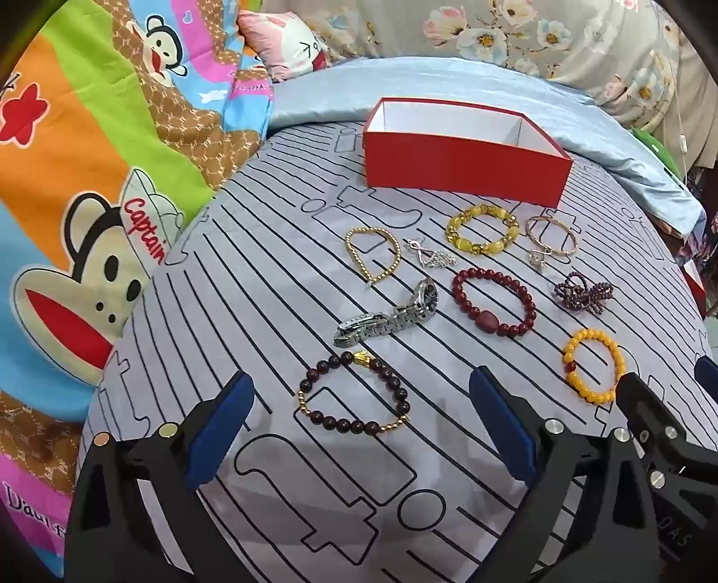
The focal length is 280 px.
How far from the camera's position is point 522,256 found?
213 mm

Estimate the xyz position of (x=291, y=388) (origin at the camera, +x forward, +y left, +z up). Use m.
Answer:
(0.161, 0.042, -0.061)

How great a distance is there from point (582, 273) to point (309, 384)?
0.252m

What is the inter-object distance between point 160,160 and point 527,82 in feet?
3.971

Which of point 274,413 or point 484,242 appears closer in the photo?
point 274,413

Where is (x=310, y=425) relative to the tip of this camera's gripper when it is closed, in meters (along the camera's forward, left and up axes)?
(0.015, 0.028, -0.043)

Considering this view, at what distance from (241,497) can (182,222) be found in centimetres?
30.3

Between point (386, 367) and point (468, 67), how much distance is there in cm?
116.8

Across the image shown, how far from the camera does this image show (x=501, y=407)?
0.081 metres

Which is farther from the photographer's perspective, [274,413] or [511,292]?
[511,292]

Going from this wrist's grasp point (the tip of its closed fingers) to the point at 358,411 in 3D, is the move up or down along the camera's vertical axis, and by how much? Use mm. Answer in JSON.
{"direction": "down", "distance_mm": 35}

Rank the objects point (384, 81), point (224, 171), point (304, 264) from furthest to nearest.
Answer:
1. point (384, 81)
2. point (224, 171)
3. point (304, 264)

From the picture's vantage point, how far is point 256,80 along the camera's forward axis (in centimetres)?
51.3

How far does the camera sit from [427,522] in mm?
103

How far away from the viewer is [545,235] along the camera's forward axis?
0.227 metres

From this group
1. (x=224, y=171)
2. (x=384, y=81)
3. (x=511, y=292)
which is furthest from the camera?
(x=384, y=81)

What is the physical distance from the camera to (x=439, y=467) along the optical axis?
0.402ft

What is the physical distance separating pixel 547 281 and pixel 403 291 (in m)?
0.127

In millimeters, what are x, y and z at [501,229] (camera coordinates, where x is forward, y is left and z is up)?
(233, -136, 58)

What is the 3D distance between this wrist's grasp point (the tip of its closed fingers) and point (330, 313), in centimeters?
6.7

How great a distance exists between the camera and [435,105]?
0.336 metres

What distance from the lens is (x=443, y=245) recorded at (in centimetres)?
22.6

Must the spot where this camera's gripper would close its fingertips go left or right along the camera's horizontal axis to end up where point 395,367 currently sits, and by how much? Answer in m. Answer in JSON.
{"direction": "right", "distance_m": 0.023}

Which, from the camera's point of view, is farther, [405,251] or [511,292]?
[405,251]

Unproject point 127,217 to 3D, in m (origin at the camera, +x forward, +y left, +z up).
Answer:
(0.200, 0.237, 0.076)

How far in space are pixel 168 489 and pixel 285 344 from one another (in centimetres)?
14.0

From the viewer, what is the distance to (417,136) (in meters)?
0.229
